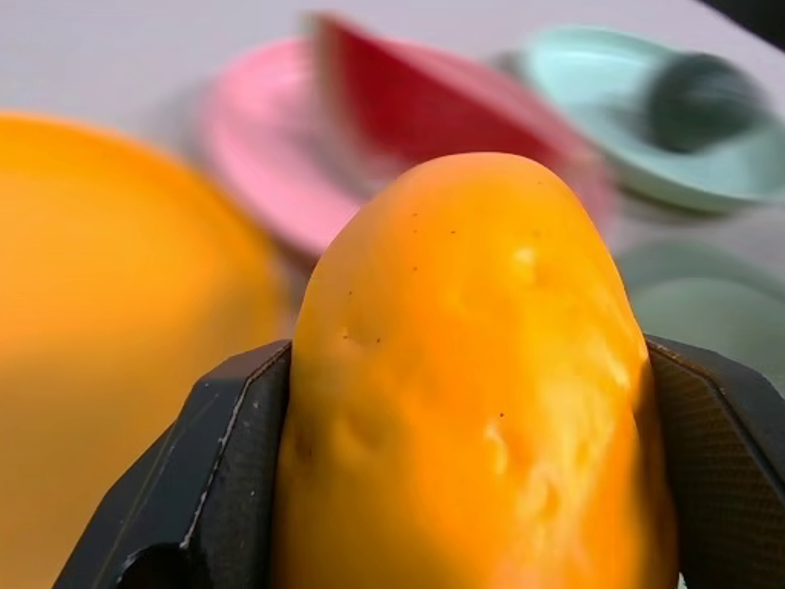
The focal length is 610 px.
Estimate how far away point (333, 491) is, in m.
0.071
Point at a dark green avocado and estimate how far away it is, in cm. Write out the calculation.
Location: (701, 102)
Edge pixels: (681, 55), (716, 142)
Span in the image = √((716 − 681)² + (142 − 55)²) = 94 px
Physical span ≈ 5.4 cm
Depth = focal length × physical span ÷ span in the image = 610 × 5.4 ÷ 94 = 35.0 cm
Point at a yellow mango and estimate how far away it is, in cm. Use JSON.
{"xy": [476, 517], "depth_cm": 6.4}
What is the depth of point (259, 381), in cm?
7.8
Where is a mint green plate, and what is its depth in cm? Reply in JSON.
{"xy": [765, 175], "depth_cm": 36.5}
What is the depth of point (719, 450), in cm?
6.9
